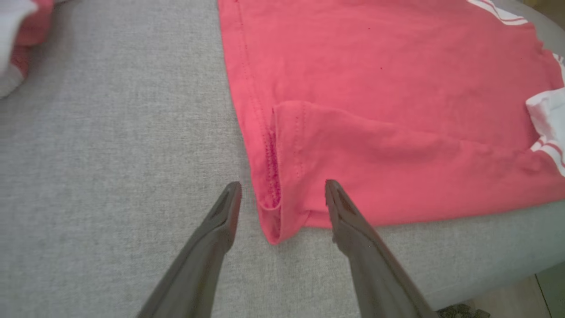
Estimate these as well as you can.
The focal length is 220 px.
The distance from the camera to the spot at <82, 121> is 12.0 centimetres.
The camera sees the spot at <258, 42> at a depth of 16.4 centimetres.
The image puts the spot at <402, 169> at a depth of 16.0 centimetres.
